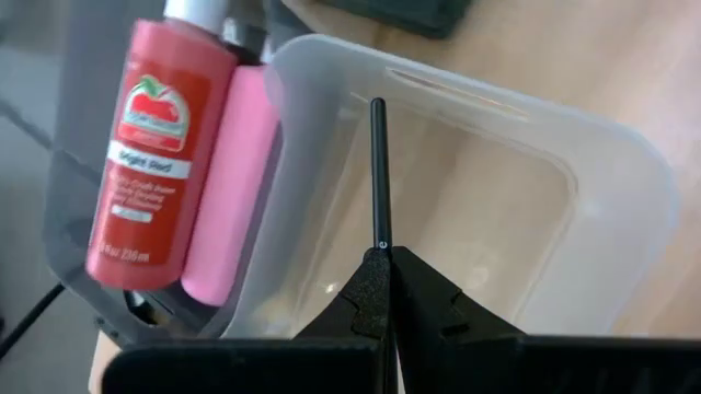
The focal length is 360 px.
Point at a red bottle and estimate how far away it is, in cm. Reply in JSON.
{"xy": [181, 65], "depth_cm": 16.4}
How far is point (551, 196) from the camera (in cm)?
16.9
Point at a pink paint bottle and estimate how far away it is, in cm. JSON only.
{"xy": [249, 120], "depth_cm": 17.8}
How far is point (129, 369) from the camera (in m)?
0.04
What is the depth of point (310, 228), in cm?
22.8
